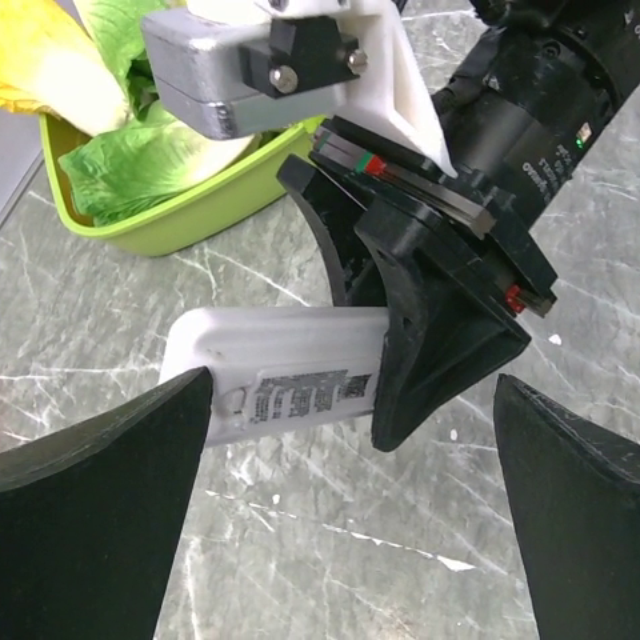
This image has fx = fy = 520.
The lime-green plastic tray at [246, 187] right of the gripper?
A) Yes
B) No
B
How far does the hand need to go straight ahead to be even with the lime-green plastic tray?
A) 7 inches
B) 12 inches
C) 4 inches
B
